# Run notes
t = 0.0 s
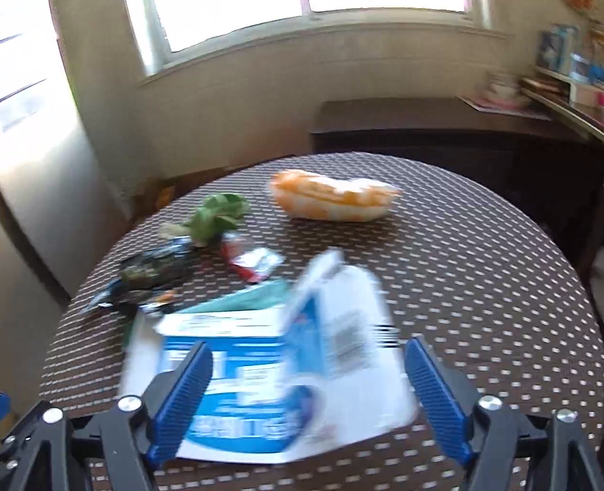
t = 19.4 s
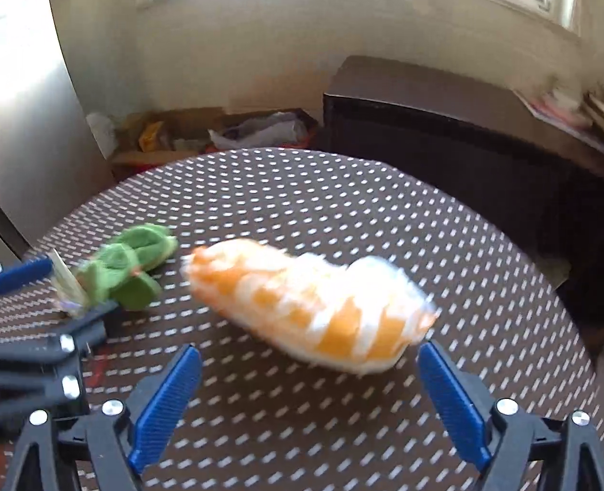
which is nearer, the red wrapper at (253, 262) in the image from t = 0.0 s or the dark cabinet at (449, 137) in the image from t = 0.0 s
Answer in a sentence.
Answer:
Checking the red wrapper at (253, 262) in the image from t = 0.0 s against the dark cabinet at (449, 137) in the image from t = 0.0 s, the one with less depth is the red wrapper.
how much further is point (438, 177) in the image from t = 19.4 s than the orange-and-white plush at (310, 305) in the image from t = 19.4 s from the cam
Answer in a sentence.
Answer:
The distance from the camera to point (438, 177) in the image from t = 19.4 s exceeds that to the orange-and-white plush at (310, 305) in the image from t = 19.4 s by 459 millimetres.
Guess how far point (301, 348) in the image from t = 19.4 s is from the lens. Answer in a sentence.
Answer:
From where the picture was taken, point (301, 348) in the image from t = 19.4 s is about 136 millimetres away.
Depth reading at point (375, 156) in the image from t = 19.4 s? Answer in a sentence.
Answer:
In camera coordinates, point (375, 156) in the image from t = 19.4 s has a depth of 603 millimetres.
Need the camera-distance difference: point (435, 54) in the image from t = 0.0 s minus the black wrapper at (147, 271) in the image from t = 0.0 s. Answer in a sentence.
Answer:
Point (435, 54) in the image from t = 0.0 s is farther from the camera than the black wrapper at (147, 271) in the image from t = 0.0 s by 582 millimetres.
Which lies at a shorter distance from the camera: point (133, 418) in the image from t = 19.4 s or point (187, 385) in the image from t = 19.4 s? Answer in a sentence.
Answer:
Point (133, 418) in the image from t = 19.4 s and point (187, 385) in the image from t = 19.4 s differ in depth, and the closer of them is point (133, 418) in the image from t = 19.4 s.
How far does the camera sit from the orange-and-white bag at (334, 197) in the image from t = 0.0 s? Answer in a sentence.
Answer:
The z-distance from the camera to the orange-and-white bag at (334, 197) in the image from t = 0.0 s is 281 millimetres.
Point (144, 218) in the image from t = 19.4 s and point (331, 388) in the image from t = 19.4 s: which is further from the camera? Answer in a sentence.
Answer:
Of point (144, 218) in the image from t = 19.4 s and point (331, 388) in the image from t = 19.4 s, the one sitting further away is point (144, 218) in the image from t = 19.4 s.
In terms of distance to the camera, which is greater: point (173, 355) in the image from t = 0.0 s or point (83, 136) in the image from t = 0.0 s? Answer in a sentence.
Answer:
Between point (173, 355) in the image from t = 0.0 s and point (83, 136) in the image from t = 0.0 s, the more distant from the lens is point (83, 136) in the image from t = 0.0 s.
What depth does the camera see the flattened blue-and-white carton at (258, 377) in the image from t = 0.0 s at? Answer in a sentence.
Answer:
In camera coordinates, the flattened blue-and-white carton at (258, 377) in the image from t = 0.0 s has a depth of 181 millimetres.
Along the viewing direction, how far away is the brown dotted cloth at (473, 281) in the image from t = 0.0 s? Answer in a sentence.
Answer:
From where the picture was taken, the brown dotted cloth at (473, 281) in the image from t = 0.0 s is about 211 millimetres away.
